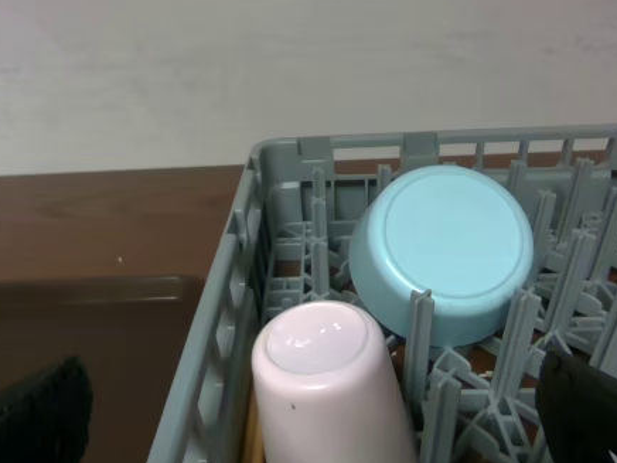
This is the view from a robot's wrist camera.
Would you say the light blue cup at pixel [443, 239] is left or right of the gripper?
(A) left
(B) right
(B)

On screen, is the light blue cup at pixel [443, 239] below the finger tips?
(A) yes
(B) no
(B)

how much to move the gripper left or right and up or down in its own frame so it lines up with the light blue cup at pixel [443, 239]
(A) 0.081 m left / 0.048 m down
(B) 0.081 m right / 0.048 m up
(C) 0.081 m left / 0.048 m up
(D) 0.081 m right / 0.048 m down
(D)

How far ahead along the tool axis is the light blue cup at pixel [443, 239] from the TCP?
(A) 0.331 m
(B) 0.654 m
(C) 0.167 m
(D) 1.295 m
(C)

